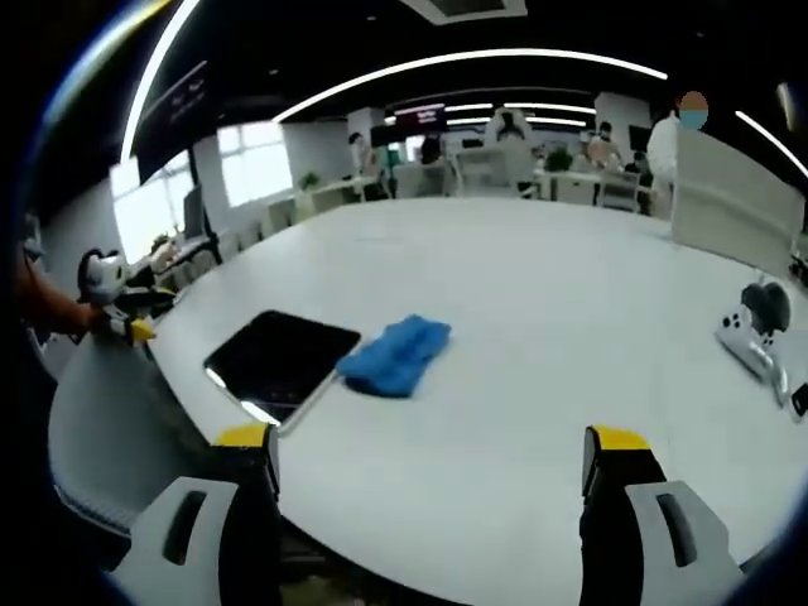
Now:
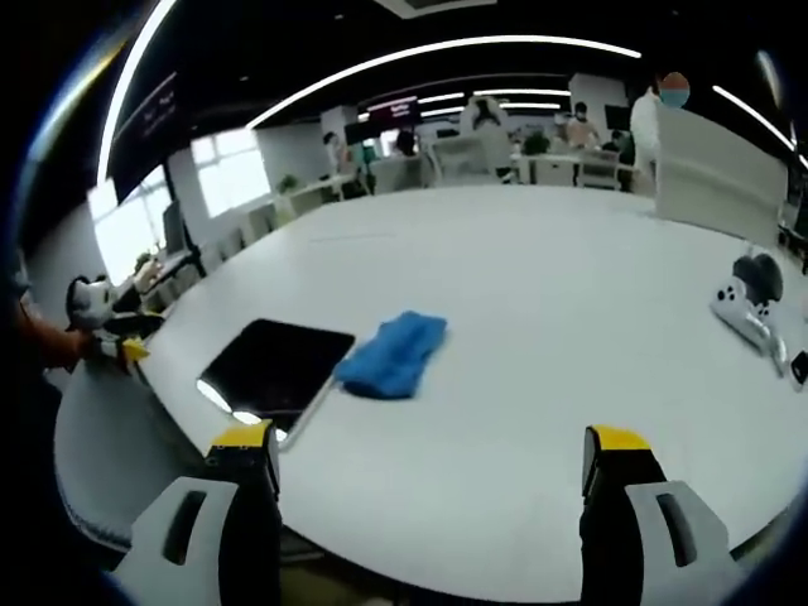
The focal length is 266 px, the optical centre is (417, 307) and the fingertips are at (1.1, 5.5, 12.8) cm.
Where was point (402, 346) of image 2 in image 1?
[405, 348]
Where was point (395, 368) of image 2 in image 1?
[397, 368]
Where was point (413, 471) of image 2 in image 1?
[403, 468]
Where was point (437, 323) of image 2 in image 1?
[441, 329]
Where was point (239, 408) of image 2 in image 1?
[242, 396]
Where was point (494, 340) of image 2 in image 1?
[495, 349]
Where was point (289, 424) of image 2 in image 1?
[290, 412]
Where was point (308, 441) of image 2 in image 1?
[307, 431]
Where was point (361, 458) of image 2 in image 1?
[355, 452]
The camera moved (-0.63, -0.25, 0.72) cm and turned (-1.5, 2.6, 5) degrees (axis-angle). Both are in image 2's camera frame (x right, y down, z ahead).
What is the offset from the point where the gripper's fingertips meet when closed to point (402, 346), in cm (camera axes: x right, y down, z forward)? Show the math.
In image 1: (405, 348)
Lens distortion: small
Corrected for the turn = (405, 348) rotated by (1.5, -2.6, -5) degrees = (396, 342)
Shift in x = 396 - 402 = -6 px, too small to triangulate
Depth by eye ≈ 25.8 cm
Right of the camera = (x - centre x) × depth / focal length = (402 - 417) × 25.8 / 266 = -1.5 cm
Down from the camera = (y - centre y) × depth / focal length = (346 - 307) × 25.8 / 266 = 3.8 cm
From the fingertips = (right, down, depth) - fingertips = (-1.5, 3.8, 25.8) - (1.1, 5.5, 12.8) = (-2.6, -1.7, 13.0) cm
Between the fingers? no
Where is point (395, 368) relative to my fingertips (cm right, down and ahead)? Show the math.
In image 1: (397, 368)
Lens distortion: small
Corrected for the turn = (397, 368) rotated by (1.5, -2.6, -5) degrees = (390, 363)
Shift in x = 390 - 395 = -5 px, too small to triangulate
Depth by eye ≈ 24.2 cm
Right of the camera = (x - centre x) × depth / focal length = (395 - 417) × 24.2 / 266 = -2.0 cm
Down from the camera = (y - centre y) × depth / focal length = (368 - 307) × 24.2 / 266 = 5.5 cm
From the fingertips = (right, down, depth) - fingertips = (-2.0, 5.5, 24.2) - (1.1, 5.5, 12.8) = (-3.1, 0.0, 11.4) cm
Between the fingers? no
